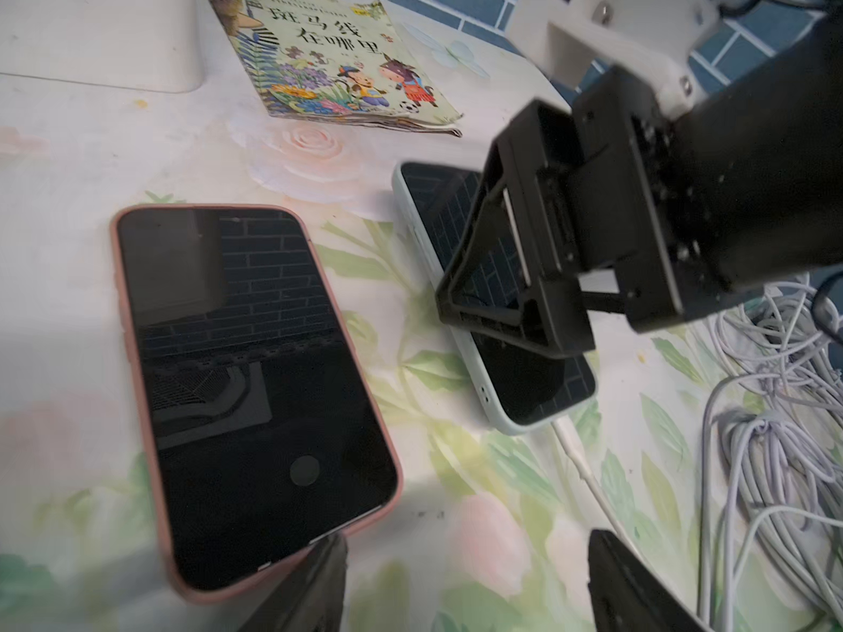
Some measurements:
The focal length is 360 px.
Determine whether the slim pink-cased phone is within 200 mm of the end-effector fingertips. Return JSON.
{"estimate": true}

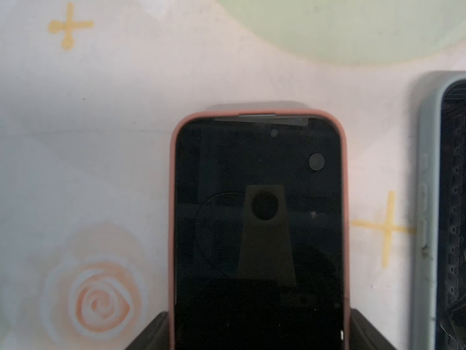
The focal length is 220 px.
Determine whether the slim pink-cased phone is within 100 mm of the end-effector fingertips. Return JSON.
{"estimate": true}

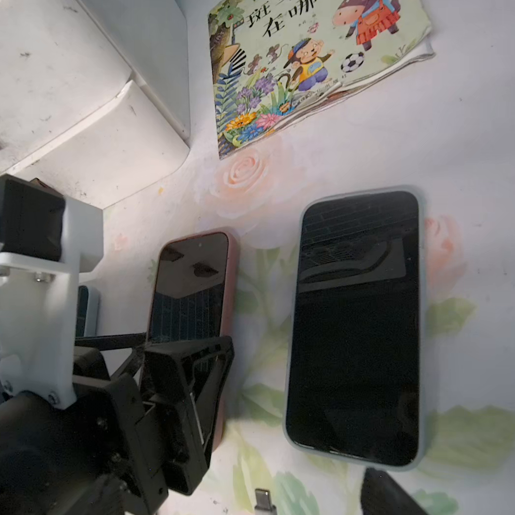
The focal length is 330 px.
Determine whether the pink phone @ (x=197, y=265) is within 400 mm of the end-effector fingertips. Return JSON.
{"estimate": true}

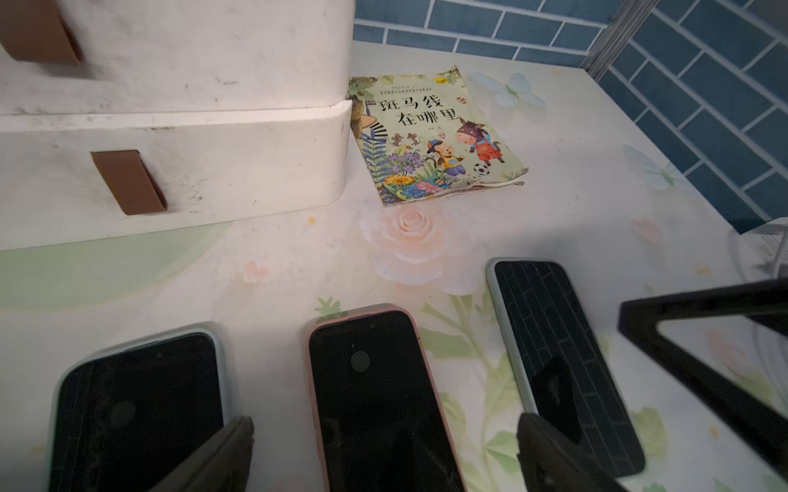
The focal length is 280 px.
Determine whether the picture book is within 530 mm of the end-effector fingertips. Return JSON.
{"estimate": true}

